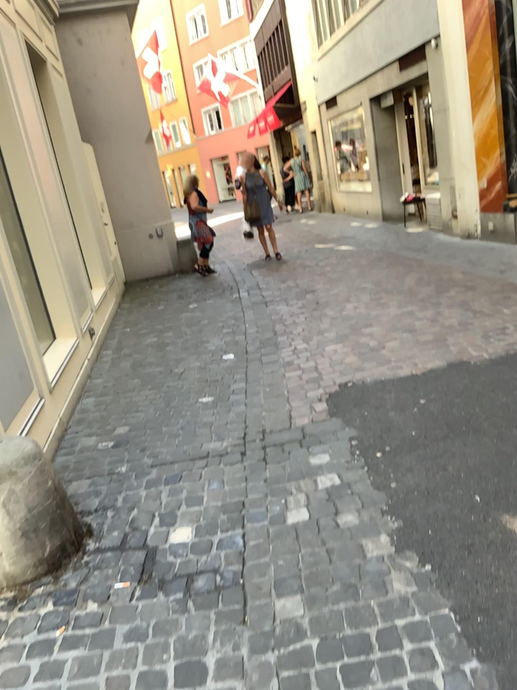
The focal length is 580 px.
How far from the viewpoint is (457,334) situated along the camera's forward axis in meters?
4.00

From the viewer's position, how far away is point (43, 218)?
4.42 m

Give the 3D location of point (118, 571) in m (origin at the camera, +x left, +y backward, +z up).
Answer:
(0.53, -2.17, -0.86)

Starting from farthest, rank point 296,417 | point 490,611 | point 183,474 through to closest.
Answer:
point 296,417
point 183,474
point 490,611

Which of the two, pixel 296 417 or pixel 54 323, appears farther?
pixel 54 323

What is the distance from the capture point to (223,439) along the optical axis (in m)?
3.13

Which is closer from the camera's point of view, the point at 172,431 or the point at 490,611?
the point at 490,611

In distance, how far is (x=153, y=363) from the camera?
15.3 feet

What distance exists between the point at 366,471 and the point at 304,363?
159cm

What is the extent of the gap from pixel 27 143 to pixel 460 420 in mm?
3806

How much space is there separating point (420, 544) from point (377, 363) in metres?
1.86

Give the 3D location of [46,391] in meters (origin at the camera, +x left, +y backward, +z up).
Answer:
(1.19, -3.23, -0.27)

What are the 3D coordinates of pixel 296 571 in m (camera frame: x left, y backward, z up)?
(-0.13, -2.02, -0.80)

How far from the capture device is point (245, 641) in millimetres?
1757

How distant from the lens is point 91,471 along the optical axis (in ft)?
9.80

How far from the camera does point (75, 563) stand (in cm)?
225

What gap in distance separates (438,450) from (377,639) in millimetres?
1087

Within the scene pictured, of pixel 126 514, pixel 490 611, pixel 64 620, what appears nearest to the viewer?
pixel 490 611

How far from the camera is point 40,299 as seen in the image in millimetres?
4051

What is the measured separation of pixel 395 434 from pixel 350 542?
83 centimetres

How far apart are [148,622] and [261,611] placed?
0.38 m

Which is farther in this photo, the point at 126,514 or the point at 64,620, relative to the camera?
the point at 126,514

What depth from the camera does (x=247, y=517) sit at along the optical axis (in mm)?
2383
